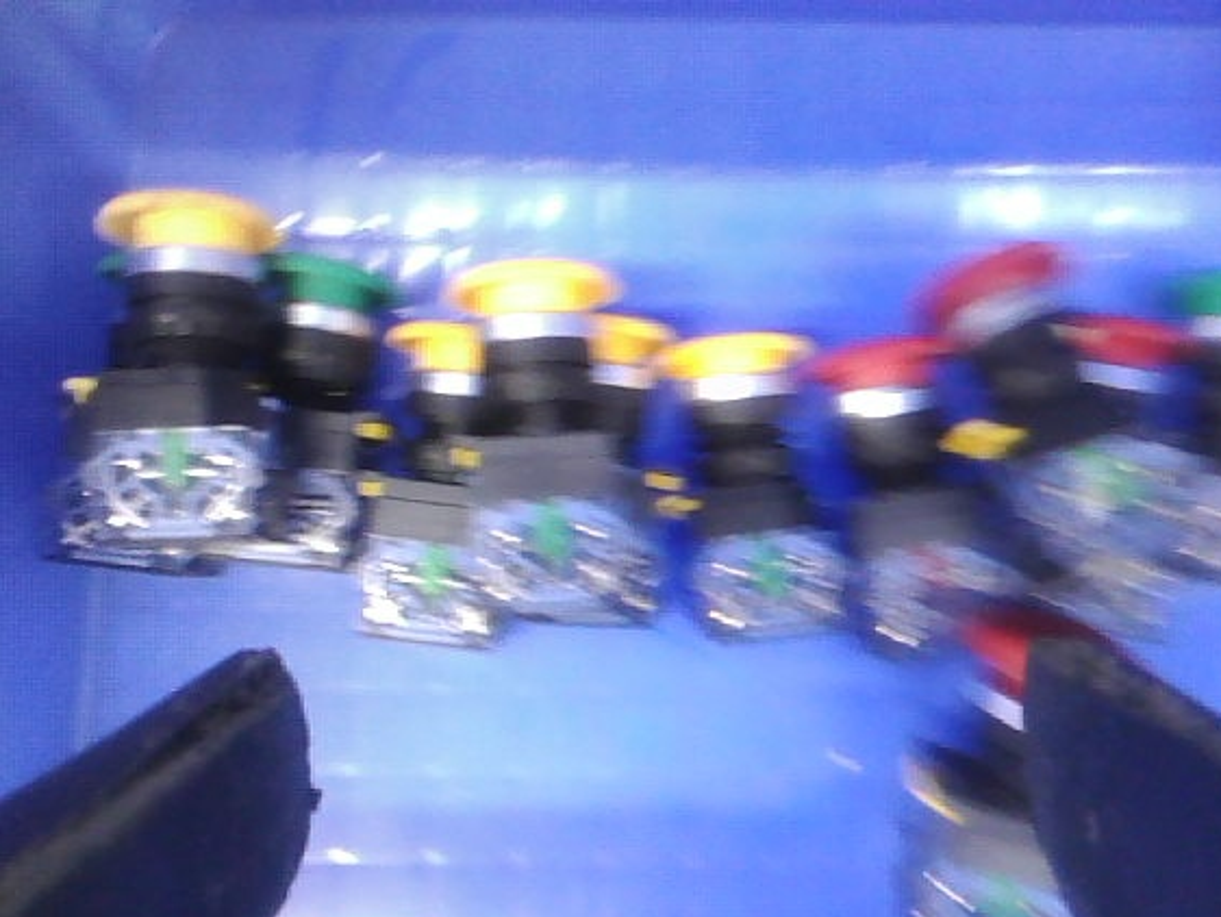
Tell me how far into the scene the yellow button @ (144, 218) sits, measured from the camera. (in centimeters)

23.7 centimeters from the camera.

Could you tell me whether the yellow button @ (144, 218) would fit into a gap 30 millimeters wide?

yes

